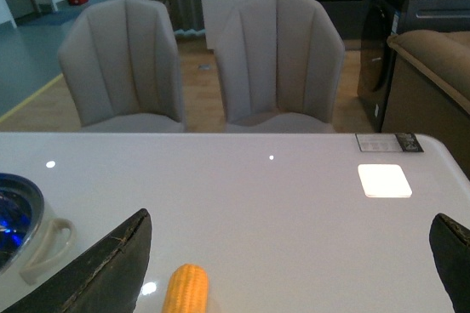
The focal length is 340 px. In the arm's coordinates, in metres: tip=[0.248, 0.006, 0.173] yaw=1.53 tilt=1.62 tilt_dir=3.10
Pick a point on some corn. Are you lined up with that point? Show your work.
Corn: at (183, 306)
Going straight down, the gripper lands: below the image
Offset right in the image ≈ -0.105 m
Offset up in the image ≈ 0.176 m
Image right, in the arm's axes = (cos(yaw), sin(yaw)) = (cos(1.53), sin(1.53)) = (0.041, 0.999)
Image up, in the arm's axes = (-sin(yaw), cos(yaw)) = (-0.999, 0.041)
Move = offset right * image right + offset up * image up = -0.105 * (0.041, 0.999) + 0.176 * (-0.999, 0.041) = (-0.180, -0.098) m
New position = tip + move = (0.248, 0.006) + (-0.180, -0.098) = (0.068, -0.092) m
Distance to move = sqrt((-0.180)^2 + (-0.098)^2) = 0.205 m
Lined up (within 0.02 m)? 0.205 >= 0.02, so no
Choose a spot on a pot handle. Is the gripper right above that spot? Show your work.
Pot handle: at (49, 247)
Going straight down, the gripper lands: below the image
Offset right in the image ≈ -0.254 m
Offset up in the image ≈ 0.207 m
Image right, in the arm's axes = (cos(yaw), sin(yaw)) = (cos(1.53), sin(1.53)) = (0.041, 0.999)
Image up, in the arm's axes = (-sin(yaw), cos(yaw)) = (-0.999, 0.041)
Move = offset right * image right + offset up * image up = -0.254 * (0.041, 0.999) + 0.207 * (-0.999, 0.041) = (-0.217, -0.245) m
New position = tip + move = (0.248, 0.006) + (-0.217, -0.245) = (0.031, -0.239) m
Distance to move = sqrt((-0.217)^2 + (-0.245)^2) = 0.327 m
Lined up (within 0.02 m)? 0.327 >= 0.02, so no
